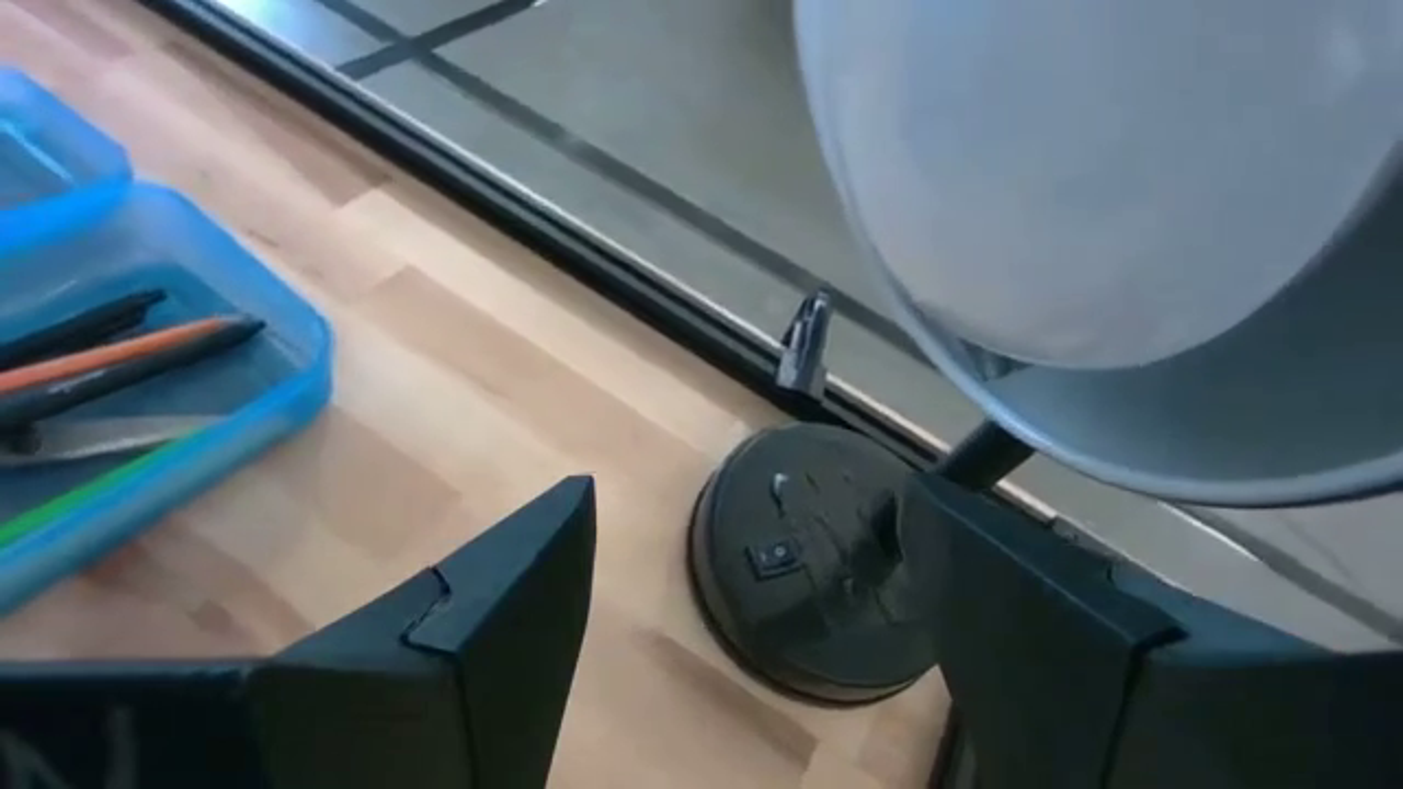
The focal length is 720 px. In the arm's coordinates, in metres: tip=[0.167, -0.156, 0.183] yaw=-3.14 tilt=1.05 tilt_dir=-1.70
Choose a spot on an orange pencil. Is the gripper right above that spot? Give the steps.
Orange pencil: at (80, 362)
Going straight down, the gripper lands at: (609, 773)
Offset right in the picture ≈ -0.225 m
Offset up in the picture ≈ 0.130 m
Picture right, in the arm's axes = (cos(yaw), sin(yaw)) = (cos(-3.14), sin(-3.14)) = (-1.000, -0.002)
Picture up, in the arm's axes = (-sin(yaw), cos(yaw)) = (0.002, -1.000)
Move = offset right × picture right + offset up × picture up = -0.225 × (-1.000, -0.002) + 0.130 × (0.002, -1.000) = (0.225, -0.130) m
Target = tip + move = (0.167, -0.156) + (0.225, -0.130) = (0.392, -0.286) m
Distance to move = √(0.225² + (-0.130)²) = 0.260 m
Lined up (within 0.02 m)? 0.260 ≥ 0.02, so no
